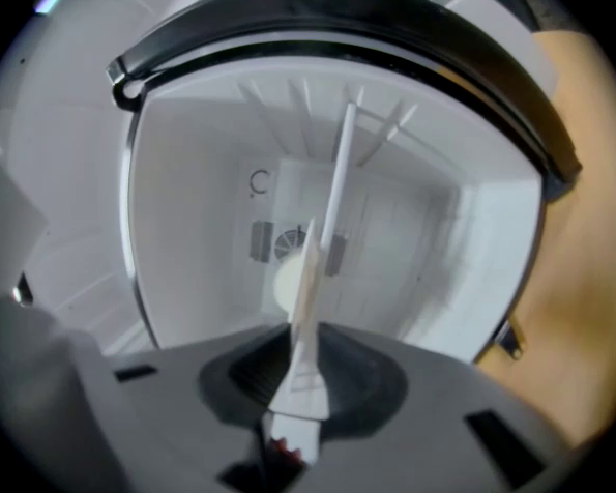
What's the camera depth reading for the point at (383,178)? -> Around 25 cm.
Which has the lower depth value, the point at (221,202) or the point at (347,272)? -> The point at (221,202) is closer.
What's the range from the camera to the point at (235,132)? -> Depth: 16 cm.
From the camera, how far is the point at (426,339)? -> Maybe 19 cm.
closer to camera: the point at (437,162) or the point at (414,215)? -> The point at (437,162).
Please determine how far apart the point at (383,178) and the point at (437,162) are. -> ~12 cm
